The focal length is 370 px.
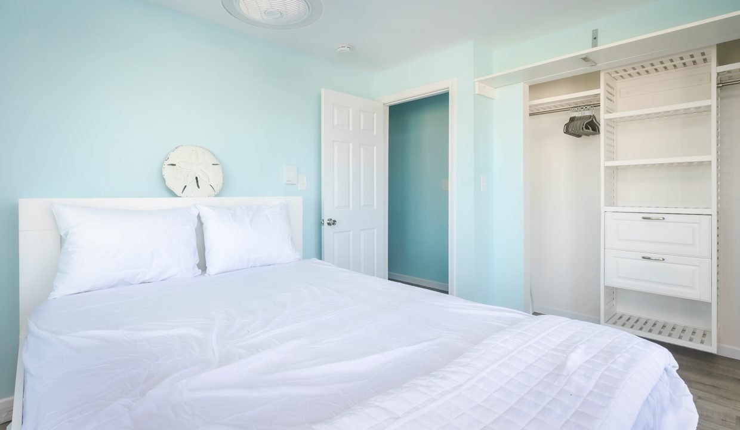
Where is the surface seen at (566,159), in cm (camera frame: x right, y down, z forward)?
(177, -50, 332)

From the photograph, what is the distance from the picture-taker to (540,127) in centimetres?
346

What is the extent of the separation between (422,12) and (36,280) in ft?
9.08

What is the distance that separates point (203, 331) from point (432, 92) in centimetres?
279

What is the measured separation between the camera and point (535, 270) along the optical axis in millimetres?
3586

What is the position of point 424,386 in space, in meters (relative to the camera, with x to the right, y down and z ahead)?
(0.12, 0.37, 0.79)

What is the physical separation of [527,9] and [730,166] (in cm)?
172

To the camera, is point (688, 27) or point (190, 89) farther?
point (190, 89)

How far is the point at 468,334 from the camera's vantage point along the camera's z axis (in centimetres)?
120

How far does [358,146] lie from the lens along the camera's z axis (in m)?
3.45

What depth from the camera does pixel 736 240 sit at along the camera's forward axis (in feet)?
8.05

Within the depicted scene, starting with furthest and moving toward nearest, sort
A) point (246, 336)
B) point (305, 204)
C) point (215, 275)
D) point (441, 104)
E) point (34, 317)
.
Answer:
point (441, 104) > point (305, 204) > point (215, 275) > point (34, 317) > point (246, 336)

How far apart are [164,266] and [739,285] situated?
11.8 ft

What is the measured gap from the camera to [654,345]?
110cm

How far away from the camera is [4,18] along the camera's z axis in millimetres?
1865

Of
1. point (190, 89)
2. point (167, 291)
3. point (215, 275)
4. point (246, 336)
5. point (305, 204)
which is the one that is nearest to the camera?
point (246, 336)

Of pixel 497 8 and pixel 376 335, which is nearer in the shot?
pixel 376 335

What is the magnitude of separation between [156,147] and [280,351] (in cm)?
189

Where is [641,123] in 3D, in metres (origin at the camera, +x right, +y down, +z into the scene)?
(2.08, -0.70, 2.82)

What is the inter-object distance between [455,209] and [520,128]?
89cm

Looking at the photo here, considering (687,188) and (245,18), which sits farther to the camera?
(687,188)

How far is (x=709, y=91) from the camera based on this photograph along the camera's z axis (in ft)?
8.25

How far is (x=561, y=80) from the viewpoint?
3.37m
